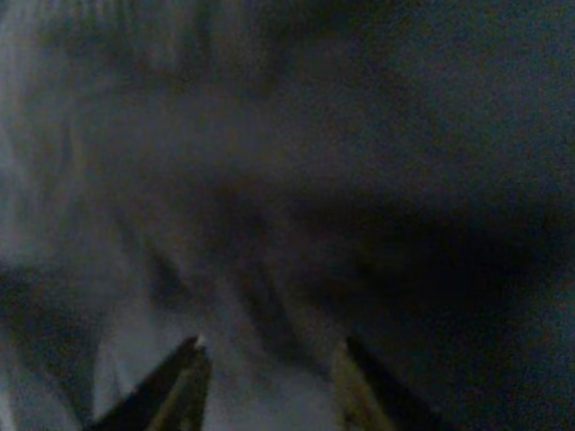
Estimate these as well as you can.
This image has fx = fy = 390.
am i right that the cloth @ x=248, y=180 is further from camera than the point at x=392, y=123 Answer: Yes.
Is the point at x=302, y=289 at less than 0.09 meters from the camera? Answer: No.
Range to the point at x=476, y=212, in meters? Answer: Depth: 0.090 meters.
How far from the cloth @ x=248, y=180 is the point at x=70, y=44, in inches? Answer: Around 4.8 inches.
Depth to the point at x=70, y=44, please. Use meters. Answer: Looks like 0.173 meters.
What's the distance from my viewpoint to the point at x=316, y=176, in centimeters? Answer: Approximately 11.1 centimeters.
